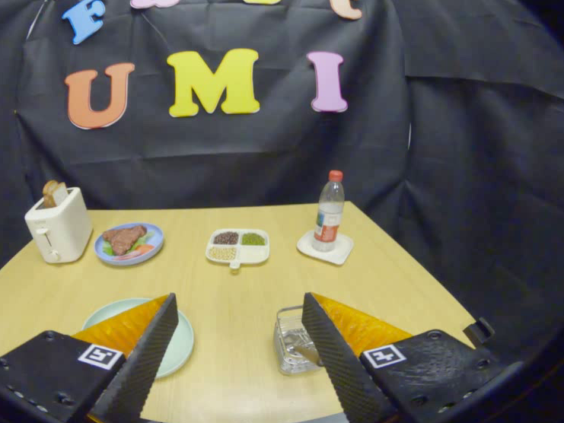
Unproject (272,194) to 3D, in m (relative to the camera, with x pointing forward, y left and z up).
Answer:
(1.025, 0.037, 0.082)

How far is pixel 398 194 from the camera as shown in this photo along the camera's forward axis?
1.068 metres

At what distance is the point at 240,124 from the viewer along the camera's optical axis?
870 mm

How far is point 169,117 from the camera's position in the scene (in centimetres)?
78.4

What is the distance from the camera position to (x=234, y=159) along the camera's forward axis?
0.922 meters

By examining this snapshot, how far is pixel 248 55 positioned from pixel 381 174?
0.802 meters

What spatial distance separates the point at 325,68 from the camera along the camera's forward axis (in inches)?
32.53

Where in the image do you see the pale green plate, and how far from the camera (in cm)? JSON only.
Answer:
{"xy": [183, 341], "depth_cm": 32.0}

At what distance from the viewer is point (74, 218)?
45.8 cm

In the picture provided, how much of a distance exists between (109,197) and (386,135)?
4.007 feet

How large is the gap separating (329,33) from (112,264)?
1.233 meters

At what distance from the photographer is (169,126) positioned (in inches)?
31.46

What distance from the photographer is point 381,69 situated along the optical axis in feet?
2.719

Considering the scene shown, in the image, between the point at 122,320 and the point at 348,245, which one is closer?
the point at 122,320

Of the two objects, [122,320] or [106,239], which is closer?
[122,320]

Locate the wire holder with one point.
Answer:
(293, 341)

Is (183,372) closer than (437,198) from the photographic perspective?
Yes

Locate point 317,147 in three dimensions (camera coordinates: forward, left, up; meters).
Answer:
(0.978, -0.150, 0.301)

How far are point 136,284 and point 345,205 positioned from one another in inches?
29.93
